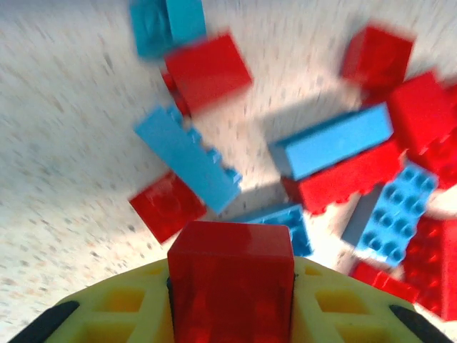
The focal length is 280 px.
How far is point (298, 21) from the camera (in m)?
0.183
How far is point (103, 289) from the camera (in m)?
0.068
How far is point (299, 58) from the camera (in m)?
0.183
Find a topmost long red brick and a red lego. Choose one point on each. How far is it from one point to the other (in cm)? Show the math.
Topmost long red brick: pixel (423, 117), depth: about 16.1 cm
Red lego: pixel (232, 269), depth: about 7.0 cm
Difference in the image plane: about 12.6 cm
Depth difference = 16.1 - 7.0 = 9.1 cm
Distance = sqrt(difference in the image plane^2 + depth difference^2) = sqrt(12.6^2 + 9.1^2) = 15.5 cm
